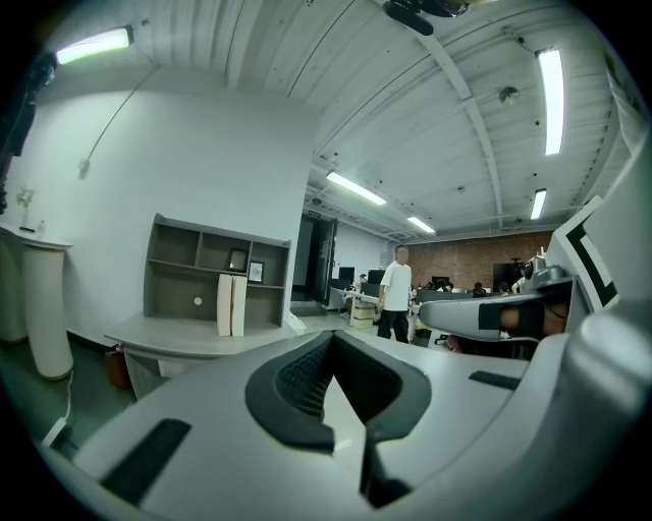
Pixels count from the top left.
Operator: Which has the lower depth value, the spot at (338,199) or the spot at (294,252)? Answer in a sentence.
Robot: Of the spot at (338,199) and the spot at (294,252), the lower depth value goes to the spot at (294,252).
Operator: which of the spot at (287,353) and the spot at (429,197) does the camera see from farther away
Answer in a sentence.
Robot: Given the spot at (287,353) and the spot at (429,197), the farther one from the lens is the spot at (429,197).
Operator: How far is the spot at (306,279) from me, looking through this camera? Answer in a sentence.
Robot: The camera sees the spot at (306,279) at a depth of 4.35 metres.
